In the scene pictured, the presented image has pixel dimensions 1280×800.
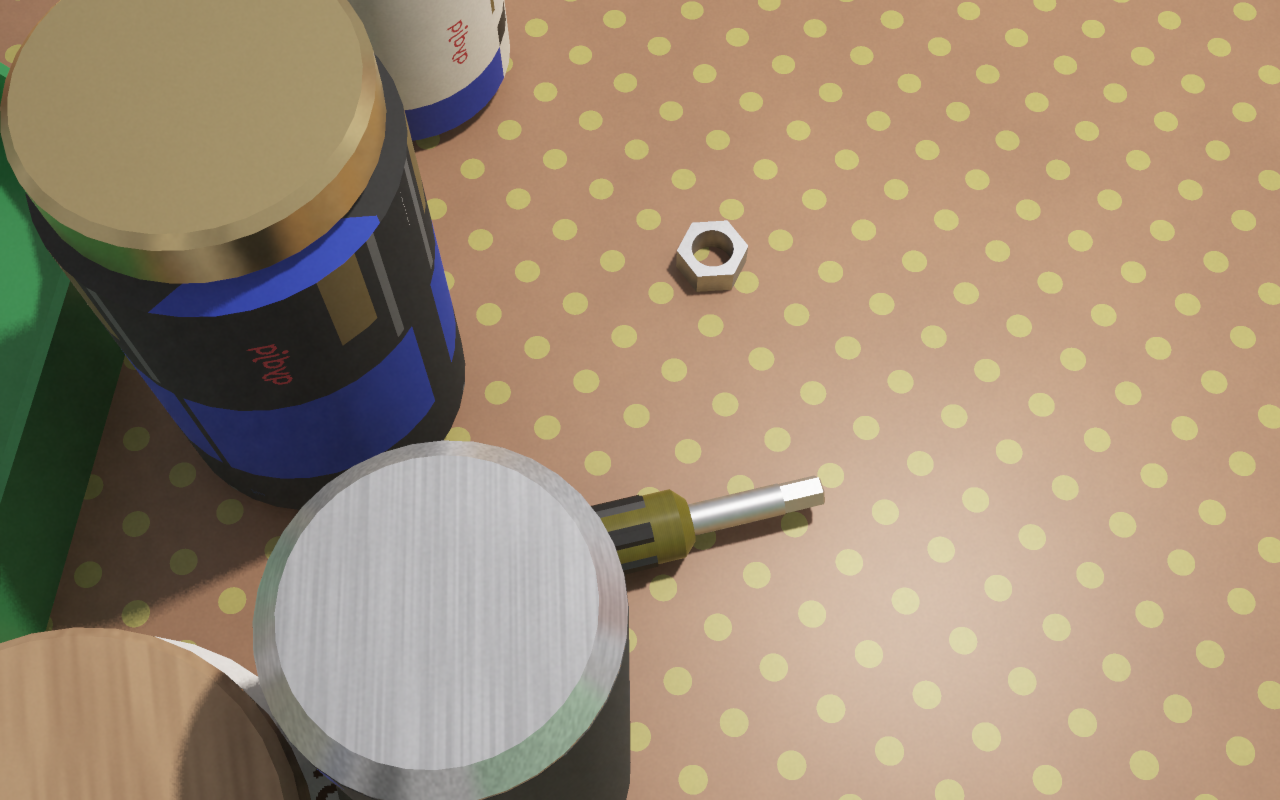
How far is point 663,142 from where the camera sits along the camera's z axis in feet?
1.275

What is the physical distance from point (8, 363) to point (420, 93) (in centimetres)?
12.4

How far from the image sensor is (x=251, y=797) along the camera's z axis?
8.83 inches

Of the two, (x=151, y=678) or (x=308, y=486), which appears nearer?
(x=151, y=678)

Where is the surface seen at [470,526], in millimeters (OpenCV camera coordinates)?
(-24, 18, 201)

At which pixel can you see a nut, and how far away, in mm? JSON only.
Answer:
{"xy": [717, 239], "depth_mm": 371}

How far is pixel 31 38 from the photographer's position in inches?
9.74

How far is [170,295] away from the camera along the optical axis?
0.808ft

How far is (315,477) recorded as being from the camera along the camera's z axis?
1.047 ft

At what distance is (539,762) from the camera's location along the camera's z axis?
191 millimetres

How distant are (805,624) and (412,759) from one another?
16.1 cm

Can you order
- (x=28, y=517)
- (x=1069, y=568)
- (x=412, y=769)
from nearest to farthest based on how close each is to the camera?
(x=412, y=769) < (x=28, y=517) < (x=1069, y=568)

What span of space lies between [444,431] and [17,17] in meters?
0.187

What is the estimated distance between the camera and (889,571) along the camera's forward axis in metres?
0.338

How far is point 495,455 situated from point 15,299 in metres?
0.213

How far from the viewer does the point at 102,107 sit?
0.241m

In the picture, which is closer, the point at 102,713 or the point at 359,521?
the point at 359,521

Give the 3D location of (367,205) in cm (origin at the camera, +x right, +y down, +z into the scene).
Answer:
(-4.9, -3.5, 25.4)
